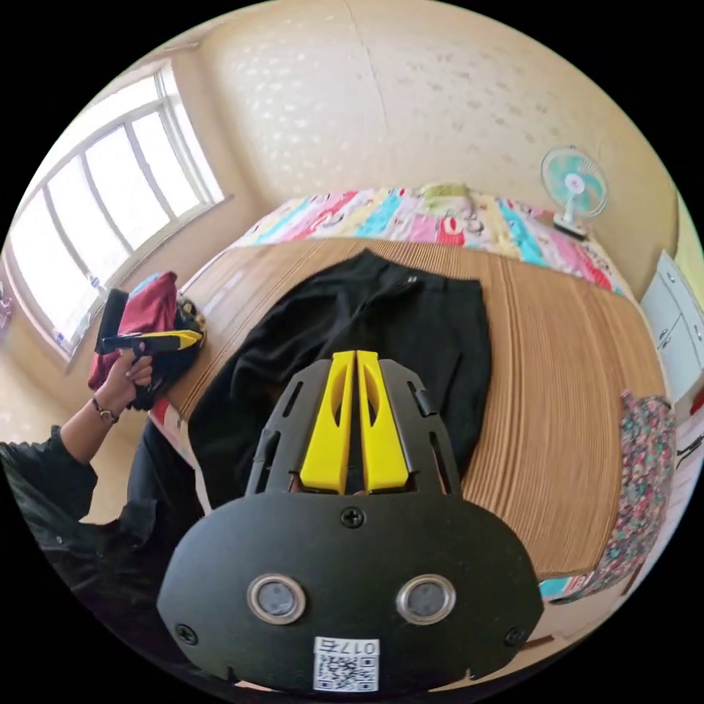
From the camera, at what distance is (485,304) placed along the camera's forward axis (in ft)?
1.374

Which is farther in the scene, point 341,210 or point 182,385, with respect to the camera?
point 341,210

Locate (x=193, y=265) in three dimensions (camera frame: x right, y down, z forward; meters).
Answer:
(-1.267, -0.749, 1.248)

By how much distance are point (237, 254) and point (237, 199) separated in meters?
1.007

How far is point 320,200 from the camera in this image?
46.25 inches

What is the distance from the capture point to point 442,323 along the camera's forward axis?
1.332 feet

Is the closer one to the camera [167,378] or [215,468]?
[215,468]

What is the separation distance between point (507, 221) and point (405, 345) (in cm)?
88.5

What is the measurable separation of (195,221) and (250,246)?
872 millimetres

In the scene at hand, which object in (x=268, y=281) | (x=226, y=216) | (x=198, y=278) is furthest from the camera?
(x=226, y=216)

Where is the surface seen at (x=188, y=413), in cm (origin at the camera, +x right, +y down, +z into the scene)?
(-40.2, 13.2, 39.9)

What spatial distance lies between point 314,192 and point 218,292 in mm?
1197

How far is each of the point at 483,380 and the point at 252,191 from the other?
2221 mm

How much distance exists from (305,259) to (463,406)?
68.0 cm

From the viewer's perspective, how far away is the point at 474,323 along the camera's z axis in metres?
0.386

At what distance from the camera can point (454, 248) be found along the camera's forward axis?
0.566 meters

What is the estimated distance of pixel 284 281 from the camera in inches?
24.52

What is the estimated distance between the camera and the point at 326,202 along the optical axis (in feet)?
3.640

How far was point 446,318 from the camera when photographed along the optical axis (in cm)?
41.2

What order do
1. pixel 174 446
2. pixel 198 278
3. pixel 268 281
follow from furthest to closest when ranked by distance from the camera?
1. pixel 198 278
2. pixel 268 281
3. pixel 174 446

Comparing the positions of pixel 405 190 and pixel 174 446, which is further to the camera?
pixel 405 190

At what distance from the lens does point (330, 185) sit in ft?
3.907

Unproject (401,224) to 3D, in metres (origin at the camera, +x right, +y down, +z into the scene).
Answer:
(0.197, -0.550, 0.723)
